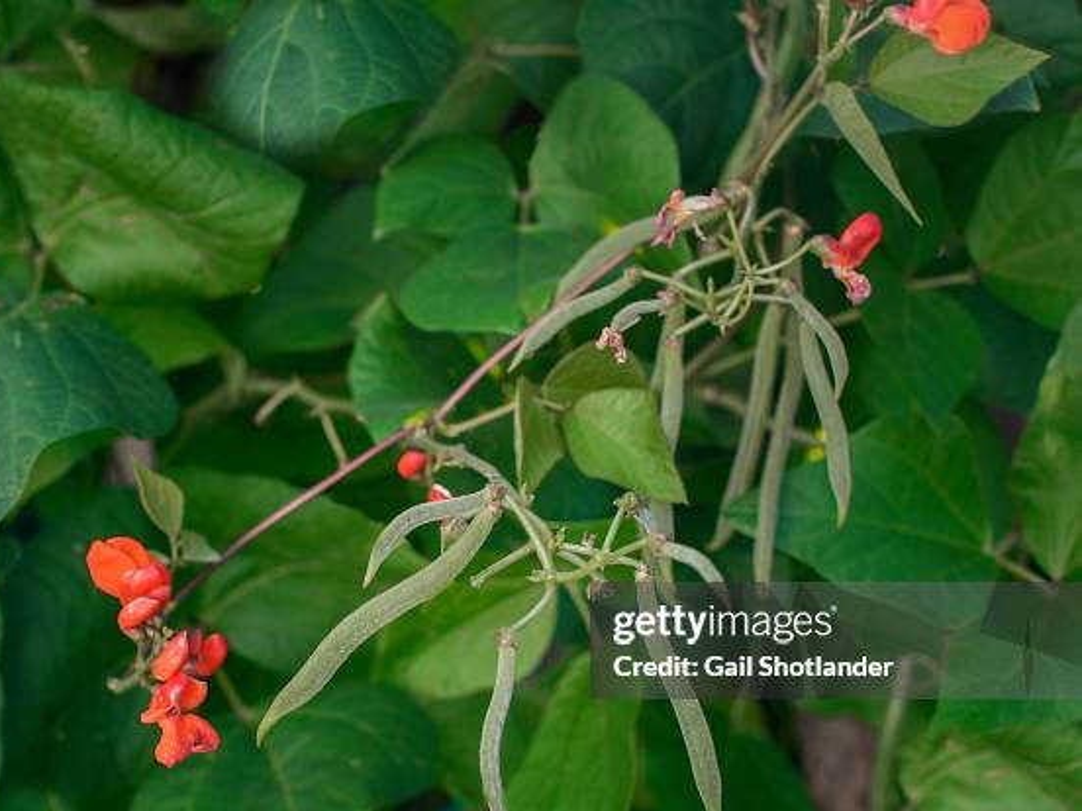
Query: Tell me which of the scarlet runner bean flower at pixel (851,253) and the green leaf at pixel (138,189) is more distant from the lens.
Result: The green leaf.
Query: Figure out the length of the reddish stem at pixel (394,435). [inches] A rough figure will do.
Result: Around 8 inches.
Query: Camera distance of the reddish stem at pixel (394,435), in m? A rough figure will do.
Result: Around 0.82 meters.
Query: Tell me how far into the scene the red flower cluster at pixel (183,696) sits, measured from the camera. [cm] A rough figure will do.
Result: Around 73 centimeters.
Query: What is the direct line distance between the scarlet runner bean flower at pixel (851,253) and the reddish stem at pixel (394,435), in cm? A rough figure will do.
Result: Around 17 centimeters.
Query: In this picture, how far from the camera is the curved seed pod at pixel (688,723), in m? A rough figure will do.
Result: Around 0.68 meters.
